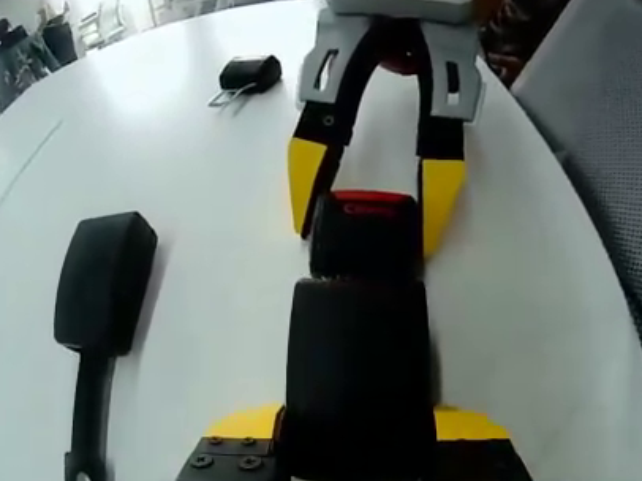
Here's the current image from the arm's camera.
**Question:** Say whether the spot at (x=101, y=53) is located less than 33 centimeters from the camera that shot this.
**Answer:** no

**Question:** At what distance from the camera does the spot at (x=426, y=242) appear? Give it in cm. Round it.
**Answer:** The spot at (x=426, y=242) sits about 16 centimeters away.

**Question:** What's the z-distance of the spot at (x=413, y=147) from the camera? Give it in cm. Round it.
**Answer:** It's about 22 centimeters away.

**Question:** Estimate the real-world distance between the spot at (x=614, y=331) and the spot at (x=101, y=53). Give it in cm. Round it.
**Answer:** Around 95 centimeters, point to point.

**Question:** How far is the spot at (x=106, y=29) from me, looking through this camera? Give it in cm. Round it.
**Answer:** 259 centimeters, roughly.

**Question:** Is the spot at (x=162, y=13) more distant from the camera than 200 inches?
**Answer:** no

